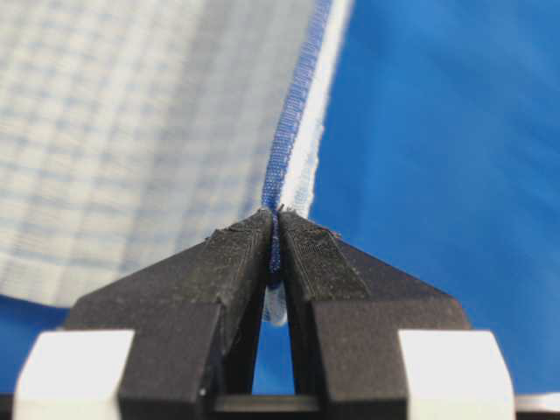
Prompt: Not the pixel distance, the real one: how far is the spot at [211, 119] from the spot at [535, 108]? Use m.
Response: 0.171

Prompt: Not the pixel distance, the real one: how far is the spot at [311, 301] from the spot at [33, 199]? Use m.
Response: 0.214

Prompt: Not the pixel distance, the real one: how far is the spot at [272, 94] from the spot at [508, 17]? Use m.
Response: 0.144

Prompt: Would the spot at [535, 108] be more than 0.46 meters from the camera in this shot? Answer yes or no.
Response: No

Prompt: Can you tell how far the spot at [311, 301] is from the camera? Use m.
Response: 0.091

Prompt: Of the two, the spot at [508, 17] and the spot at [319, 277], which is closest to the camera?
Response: spot at [319, 277]

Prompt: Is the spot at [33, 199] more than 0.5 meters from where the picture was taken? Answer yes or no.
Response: No

